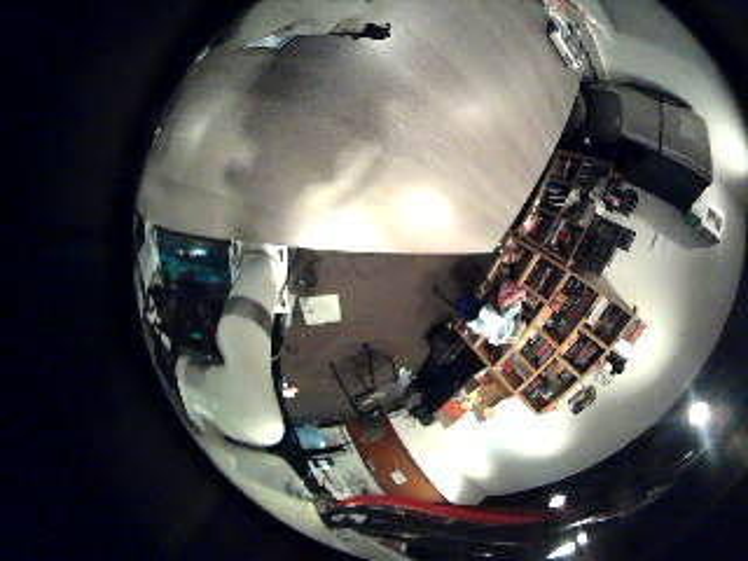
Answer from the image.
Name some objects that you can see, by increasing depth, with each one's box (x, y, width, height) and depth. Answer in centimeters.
- wooden bookshelf: [460, 152, 176, 262], 148.0 cm
- black office chair: [330, 344, 67, 74], 171.8 cm

